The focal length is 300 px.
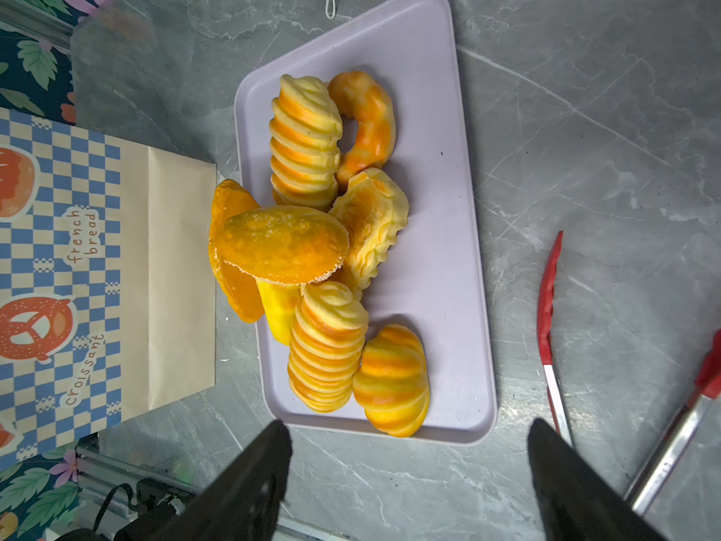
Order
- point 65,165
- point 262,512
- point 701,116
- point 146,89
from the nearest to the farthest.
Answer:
1. point 262,512
2. point 701,116
3. point 65,165
4. point 146,89

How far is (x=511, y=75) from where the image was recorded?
22.9 centimetres

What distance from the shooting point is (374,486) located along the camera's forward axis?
31.8 centimetres

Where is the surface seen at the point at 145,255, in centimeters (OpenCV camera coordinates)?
(-22.1, -1.5, 35.6)

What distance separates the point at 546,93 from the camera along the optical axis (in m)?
0.216

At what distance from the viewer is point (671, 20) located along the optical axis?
0.173m

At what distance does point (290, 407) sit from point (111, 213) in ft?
0.866

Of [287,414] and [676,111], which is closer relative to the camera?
[676,111]

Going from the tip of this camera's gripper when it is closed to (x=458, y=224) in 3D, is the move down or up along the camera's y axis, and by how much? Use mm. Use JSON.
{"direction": "up", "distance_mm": 86}

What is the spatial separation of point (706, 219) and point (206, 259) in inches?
18.94

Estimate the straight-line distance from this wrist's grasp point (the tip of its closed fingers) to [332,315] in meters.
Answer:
0.146

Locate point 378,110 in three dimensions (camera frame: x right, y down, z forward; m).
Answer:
(0.018, -0.135, 0.268)

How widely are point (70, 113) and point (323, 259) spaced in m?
0.747

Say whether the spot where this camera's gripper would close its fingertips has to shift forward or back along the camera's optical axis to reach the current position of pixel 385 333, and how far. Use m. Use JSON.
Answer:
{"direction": "forward", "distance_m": 0.181}

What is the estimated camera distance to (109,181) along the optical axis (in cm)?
34.1

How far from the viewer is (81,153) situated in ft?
1.056

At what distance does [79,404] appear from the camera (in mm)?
309

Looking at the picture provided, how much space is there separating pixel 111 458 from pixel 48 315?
0.432 metres

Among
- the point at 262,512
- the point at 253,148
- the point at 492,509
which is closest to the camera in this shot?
the point at 262,512

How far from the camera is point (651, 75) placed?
0.180 metres

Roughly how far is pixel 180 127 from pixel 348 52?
282 mm

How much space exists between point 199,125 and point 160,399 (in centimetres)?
32.3

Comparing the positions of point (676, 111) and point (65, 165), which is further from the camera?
point (65, 165)

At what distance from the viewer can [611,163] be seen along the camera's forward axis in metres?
0.196

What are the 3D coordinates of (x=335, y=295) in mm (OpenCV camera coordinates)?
(-16, 18, 243)

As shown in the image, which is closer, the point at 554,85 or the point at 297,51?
the point at 554,85

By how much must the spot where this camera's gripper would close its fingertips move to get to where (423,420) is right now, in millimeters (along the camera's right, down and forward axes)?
(45, 80, 178)
